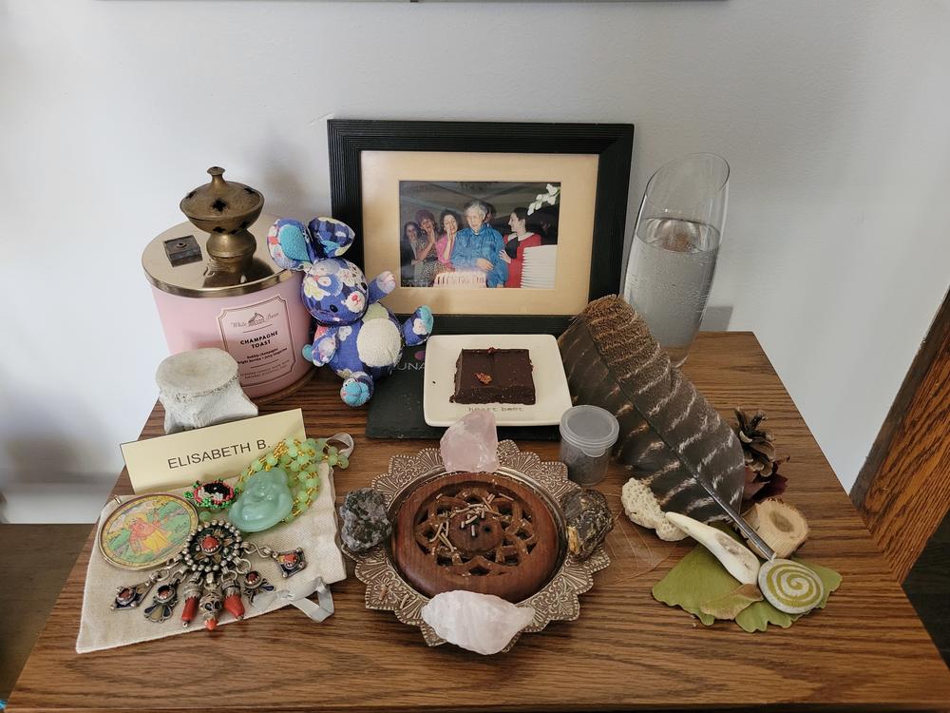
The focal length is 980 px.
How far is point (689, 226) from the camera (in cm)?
68.4
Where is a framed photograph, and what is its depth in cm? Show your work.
Pixel: (484, 216)
Edges: (333, 193), (621, 236)
Span in pixels = √((621 - 333)² + (236 - 193)²) = 291 px
Physical span ≈ 21.6 cm
Depth = focal length × physical span / span in pixels = 980 × 21.6 / 291 = 72.7 cm
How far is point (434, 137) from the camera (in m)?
0.70
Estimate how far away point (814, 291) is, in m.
0.80
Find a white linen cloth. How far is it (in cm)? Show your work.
Pixel: (283, 593)
Edges: (82, 618), (336, 546)
Span in pixels = √((336 - 82)² + (618 - 546)²) = 264 px
Physical span ≈ 15.2 cm
Depth = focal length × physical span / span in pixels = 980 × 15.2 / 264 = 56.4 cm
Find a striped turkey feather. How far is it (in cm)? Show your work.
Pixel: (653, 412)
Edges: (580, 313), (732, 518)
Span in pixels = √((732 - 580)² + (518 - 313)²) = 255 px
Physical span ≈ 16.3 cm
Depth = focal length × physical span / span in pixels = 980 × 16.3 / 255 = 62.6 cm
